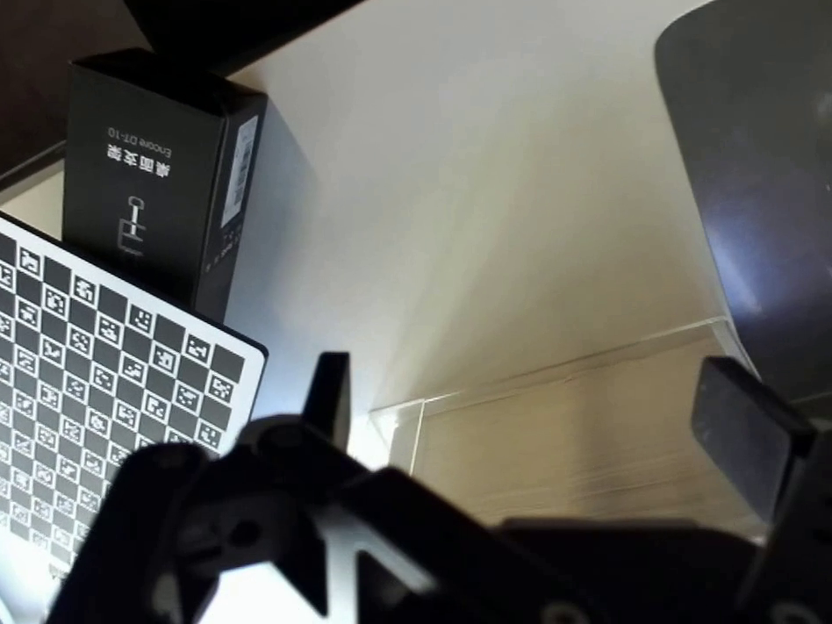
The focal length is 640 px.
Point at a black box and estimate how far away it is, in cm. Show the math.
Location: (164, 120)
Edges: (130, 279), (173, 64)
Span in pixels = √((173 − 130)² + (279 − 64)²) = 219 px
Physical span ≈ 12.6 cm
Distance from the camera = focal length × physical span / span in pixels = 640 × 12.6 / 219 = 36.8 cm
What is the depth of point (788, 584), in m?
0.074
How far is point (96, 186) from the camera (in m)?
0.361
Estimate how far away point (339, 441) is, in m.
0.136
